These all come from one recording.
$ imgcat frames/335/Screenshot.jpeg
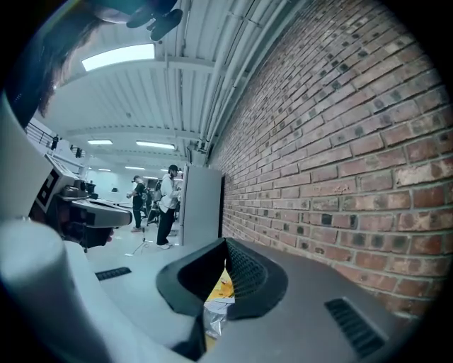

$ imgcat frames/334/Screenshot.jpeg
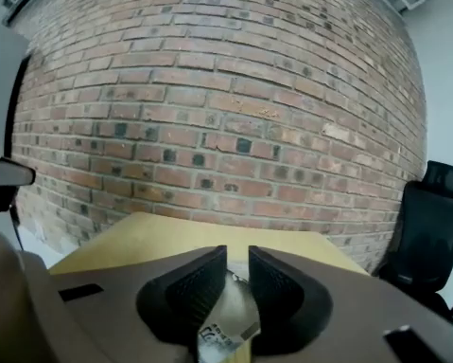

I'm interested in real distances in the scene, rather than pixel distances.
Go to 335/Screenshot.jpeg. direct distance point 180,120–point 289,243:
3.02 metres
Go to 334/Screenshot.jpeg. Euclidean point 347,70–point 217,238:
0.76 metres
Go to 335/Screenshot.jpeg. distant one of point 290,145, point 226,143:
point 226,143
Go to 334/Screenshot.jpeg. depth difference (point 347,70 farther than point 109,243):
0.11 metres
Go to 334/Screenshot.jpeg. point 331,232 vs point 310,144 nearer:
point 310,144
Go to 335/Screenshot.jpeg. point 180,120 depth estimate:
2.31 metres
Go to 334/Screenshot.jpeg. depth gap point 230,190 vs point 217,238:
0.06 metres
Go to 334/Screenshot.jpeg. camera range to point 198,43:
0.33 metres
